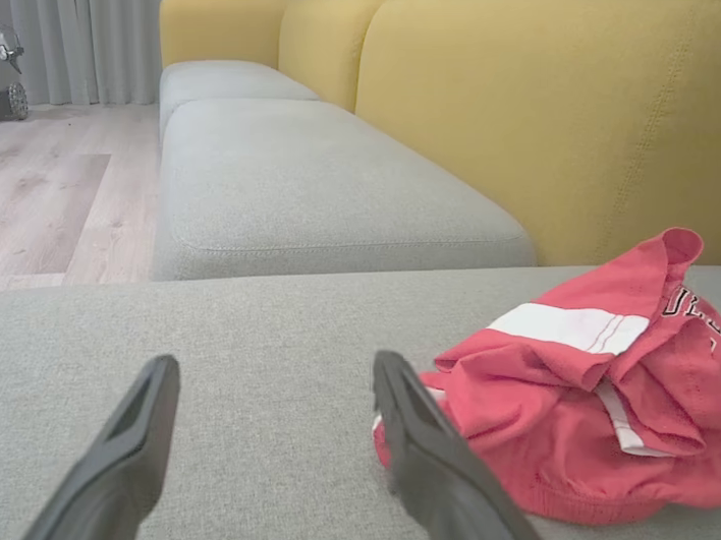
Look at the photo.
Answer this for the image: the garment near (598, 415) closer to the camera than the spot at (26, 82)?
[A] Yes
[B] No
A
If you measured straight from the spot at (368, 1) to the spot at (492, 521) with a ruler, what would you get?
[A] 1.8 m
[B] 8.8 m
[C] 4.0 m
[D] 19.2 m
A
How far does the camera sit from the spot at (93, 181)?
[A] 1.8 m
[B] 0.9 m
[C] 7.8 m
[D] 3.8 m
A
